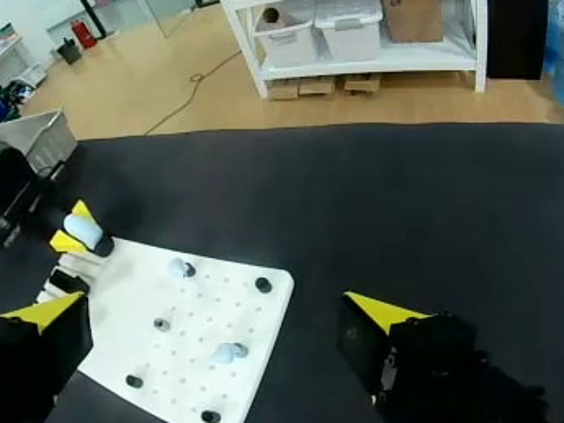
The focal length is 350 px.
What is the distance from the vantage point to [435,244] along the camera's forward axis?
283mm

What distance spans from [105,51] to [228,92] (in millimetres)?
2453

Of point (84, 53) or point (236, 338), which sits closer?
point (236, 338)

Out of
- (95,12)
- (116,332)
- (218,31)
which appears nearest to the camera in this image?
(116,332)

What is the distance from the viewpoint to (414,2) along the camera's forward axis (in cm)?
129.0

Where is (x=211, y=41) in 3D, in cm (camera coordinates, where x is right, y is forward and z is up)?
(-54.3, 253.8, 138.5)

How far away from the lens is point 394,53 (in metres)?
1.47

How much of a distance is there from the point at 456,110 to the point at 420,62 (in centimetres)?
26.9

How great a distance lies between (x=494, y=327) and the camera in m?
0.23

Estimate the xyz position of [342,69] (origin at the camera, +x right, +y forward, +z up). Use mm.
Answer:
(306, 1539, 667)

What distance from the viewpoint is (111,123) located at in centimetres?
218.6

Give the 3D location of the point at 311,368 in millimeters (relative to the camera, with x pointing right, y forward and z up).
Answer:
(26, 250, -122)

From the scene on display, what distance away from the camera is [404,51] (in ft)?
4.80

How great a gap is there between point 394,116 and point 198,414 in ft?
4.85

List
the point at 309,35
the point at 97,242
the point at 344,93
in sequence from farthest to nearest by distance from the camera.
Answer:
the point at 344,93 → the point at 309,35 → the point at 97,242

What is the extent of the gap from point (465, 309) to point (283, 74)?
1624 millimetres

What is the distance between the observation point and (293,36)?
146.4 centimetres

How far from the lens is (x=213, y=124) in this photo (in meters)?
1.80

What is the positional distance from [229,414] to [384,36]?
5.855 feet

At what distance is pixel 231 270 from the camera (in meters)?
0.32

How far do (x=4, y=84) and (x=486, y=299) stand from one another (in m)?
5.21

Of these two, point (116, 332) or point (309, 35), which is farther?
point (309, 35)

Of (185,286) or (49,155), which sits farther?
(49,155)
